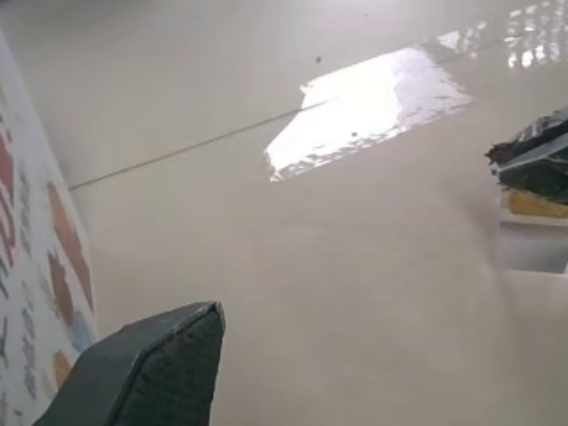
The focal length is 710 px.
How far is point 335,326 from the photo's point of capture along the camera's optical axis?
0.759 ft

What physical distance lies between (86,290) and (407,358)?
10.9 centimetres

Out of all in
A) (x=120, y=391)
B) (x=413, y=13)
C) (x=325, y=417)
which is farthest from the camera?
(x=413, y=13)

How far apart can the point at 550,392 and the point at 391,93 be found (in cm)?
17.5

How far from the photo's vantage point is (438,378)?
0.21 metres

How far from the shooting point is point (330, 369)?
21.8 centimetres

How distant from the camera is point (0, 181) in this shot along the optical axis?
170 mm

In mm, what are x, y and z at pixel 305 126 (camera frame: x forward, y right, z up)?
(322, 11, 39)

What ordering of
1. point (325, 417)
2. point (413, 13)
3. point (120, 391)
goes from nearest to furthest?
point (120, 391), point (325, 417), point (413, 13)

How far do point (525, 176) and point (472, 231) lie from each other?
0.136ft

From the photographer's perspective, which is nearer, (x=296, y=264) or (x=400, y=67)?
(x=296, y=264)

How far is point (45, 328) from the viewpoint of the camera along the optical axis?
0.17 meters

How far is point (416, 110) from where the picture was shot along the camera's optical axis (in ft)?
1.06

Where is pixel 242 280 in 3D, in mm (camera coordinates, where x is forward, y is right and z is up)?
(252, -14, -24)

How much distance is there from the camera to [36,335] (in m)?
0.16

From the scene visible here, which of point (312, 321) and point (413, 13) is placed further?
point (413, 13)

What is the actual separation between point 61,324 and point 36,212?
3.1 centimetres

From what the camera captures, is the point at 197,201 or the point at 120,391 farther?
the point at 197,201

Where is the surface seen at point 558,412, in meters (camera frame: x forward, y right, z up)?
(0.196, 0.082, -0.060)

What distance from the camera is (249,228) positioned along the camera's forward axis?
0.900 feet

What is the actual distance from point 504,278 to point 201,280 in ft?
0.35

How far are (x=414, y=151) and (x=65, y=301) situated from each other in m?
0.16

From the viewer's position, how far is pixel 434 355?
21.8 cm
